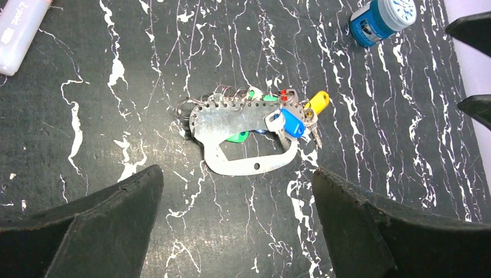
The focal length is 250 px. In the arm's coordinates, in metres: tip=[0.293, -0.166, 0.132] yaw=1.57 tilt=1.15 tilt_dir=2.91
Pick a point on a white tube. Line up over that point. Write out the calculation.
White tube: at (24, 11)
Going straight down, the gripper lands at: (184, 180)
Error right in the image ≈ -0.143 m
Error up in the image ≈ 0.131 m
Image right, in the arm's axes = (cos(yaw), sin(yaw)) = (cos(1.57), sin(1.57)) = (0.001, 1.000)
Image up, in the arm's axes = (-sin(yaw), cos(yaw)) = (-1.000, 0.001)
Move = error right · image right + error up · image up = -0.143 · (0.001, 1.000) + 0.131 · (-1.000, 0.001) = (-0.131, -0.143) m
Goal = tip + move = (0.293, -0.166) + (-0.131, -0.143) = (0.162, -0.309) m
Length of the move = √((-0.131)² + (-0.143)²) = 0.194 m
Lined up already (within 0.02 m)? 0.194 ≥ 0.02, so no
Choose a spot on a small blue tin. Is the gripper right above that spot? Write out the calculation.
Small blue tin: at (384, 17)
Going straight down, the gripper lands at: (184, 180)
Error right in the image ≈ 0.267 m
Error up in the image ≈ 0.242 m
Image right, in the arm's axes = (cos(yaw), sin(yaw)) = (cos(1.57), sin(1.57)) = (0.001, 1.000)
Image up, in the arm's axes = (-sin(yaw), cos(yaw)) = (-1.000, 0.001)
Move = error right · image right + error up · image up = 0.267 · (0.001, 1.000) + 0.242 · (-1.000, 0.001) = (-0.242, 0.267) m
Goal = tip + move = (0.293, -0.166) + (-0.242, 0.267) = (0.051, 0.101) m
Length of the move = √((-0.242)² + 0.267²) = 0.360 m
Lined up (within 0.02 m)? 0.360 ≥ 0.02, so no
